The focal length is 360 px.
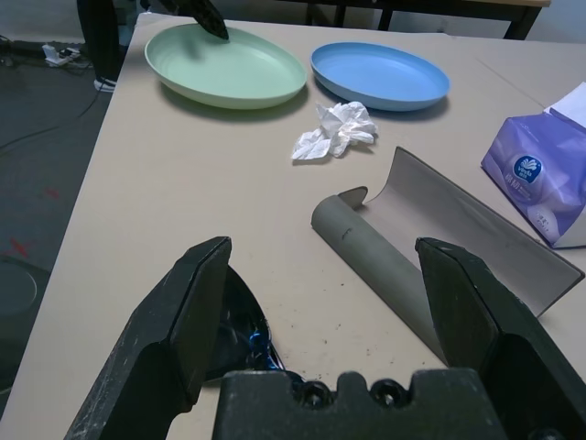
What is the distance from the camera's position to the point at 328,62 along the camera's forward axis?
1.666ft

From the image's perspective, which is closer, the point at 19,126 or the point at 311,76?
the point at 311,76

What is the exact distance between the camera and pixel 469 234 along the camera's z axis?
26.6cm

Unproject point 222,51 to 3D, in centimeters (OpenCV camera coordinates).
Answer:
(-9.1, -23.0, 49.8)

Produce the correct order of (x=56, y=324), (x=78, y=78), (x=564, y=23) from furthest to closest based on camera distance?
(x=78, y=78) > (x=564, y=23) > (x=56, y=324)

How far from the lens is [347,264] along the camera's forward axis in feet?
0.857

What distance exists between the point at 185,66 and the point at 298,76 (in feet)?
0.472

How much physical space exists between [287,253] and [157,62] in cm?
30.7

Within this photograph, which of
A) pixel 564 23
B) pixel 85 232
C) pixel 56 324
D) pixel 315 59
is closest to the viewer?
pixel 56 324

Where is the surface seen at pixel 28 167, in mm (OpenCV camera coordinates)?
(-1048, -205, 1443)

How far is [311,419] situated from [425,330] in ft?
0.618

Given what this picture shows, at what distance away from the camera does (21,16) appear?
192.3cm

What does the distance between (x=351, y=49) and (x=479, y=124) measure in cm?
21.8

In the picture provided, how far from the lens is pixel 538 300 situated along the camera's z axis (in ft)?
0.795

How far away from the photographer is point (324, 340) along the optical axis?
21.6 centimetres

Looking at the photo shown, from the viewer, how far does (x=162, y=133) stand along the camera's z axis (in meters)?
0.344

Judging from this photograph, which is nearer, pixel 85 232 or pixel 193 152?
pixel 85 232

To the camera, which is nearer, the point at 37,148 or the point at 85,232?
the point at 85,232

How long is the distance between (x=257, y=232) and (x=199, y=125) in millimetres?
155

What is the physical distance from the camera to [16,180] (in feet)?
4.532

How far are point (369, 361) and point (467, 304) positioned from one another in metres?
0.135

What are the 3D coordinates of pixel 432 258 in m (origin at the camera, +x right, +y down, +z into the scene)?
(0.044, 0.012, 0.111)

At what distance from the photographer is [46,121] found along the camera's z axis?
1682mm
